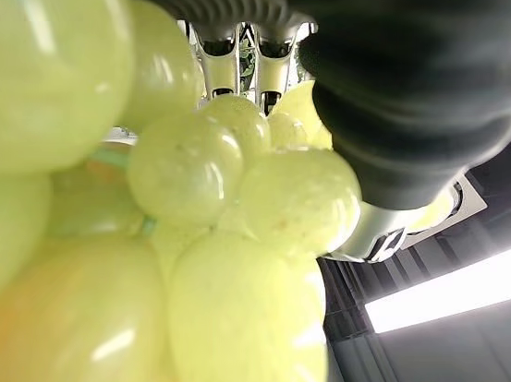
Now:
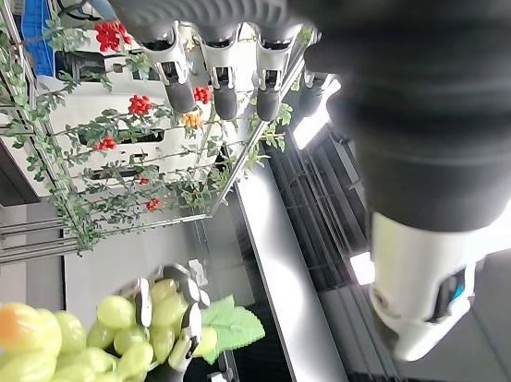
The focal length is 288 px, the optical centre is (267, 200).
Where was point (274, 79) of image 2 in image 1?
moved
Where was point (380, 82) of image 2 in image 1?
on the gripper
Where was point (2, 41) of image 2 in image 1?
hidden
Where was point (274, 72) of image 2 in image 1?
moved
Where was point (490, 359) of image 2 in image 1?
out of view
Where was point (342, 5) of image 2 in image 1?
on the gripper
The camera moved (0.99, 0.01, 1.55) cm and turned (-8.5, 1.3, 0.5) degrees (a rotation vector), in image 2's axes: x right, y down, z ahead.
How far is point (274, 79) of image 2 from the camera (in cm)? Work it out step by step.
Match in image 1: it moved, so can't triangulate
Depth by eye ≈ 15.4 cm
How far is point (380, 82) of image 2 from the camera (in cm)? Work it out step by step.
Match in image 1: it moves with the camera, so can't triangulate
Depth by eye ≈ 6.3 cm
